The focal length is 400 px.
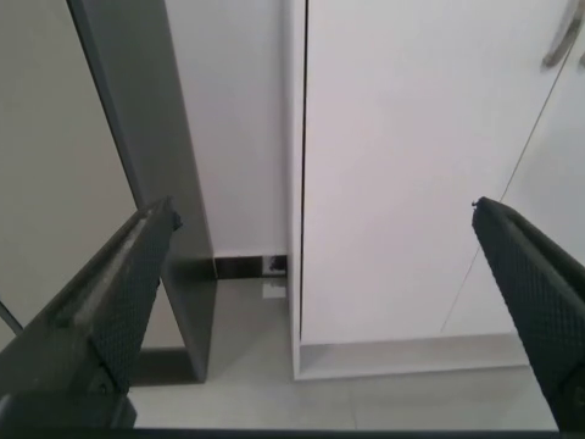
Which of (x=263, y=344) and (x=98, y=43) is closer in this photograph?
(x=98, y=43)

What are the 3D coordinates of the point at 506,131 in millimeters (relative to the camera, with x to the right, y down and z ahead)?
(260, -107, 480)

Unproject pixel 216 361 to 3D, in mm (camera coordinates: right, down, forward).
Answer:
(-162, 303, 842)

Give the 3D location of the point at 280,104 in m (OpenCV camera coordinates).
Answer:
(-0.022, -0.225, 0.783)

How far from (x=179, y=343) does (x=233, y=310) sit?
239 mm

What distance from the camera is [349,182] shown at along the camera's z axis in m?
0.520

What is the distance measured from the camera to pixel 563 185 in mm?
539

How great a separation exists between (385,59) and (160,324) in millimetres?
538

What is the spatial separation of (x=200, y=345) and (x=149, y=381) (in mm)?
130

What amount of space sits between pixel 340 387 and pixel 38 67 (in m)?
0.717

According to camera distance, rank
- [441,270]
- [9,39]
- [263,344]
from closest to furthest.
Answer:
[9,39], [441,270], [263,344]

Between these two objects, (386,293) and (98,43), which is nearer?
(98,43)

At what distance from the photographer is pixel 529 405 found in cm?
74.6

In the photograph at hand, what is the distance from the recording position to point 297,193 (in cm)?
53.1

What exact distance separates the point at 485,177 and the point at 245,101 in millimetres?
464

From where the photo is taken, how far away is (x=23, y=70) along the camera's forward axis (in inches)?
16.40

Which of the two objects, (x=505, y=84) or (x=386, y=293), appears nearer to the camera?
(x=505, y=84)

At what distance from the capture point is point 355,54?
0.418 metres

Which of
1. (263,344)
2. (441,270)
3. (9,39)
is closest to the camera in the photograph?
(9,39)

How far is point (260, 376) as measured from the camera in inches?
31.98

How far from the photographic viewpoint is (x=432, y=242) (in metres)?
0.588

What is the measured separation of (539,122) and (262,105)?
0.482 metres

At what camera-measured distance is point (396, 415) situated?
74.4 centimetres
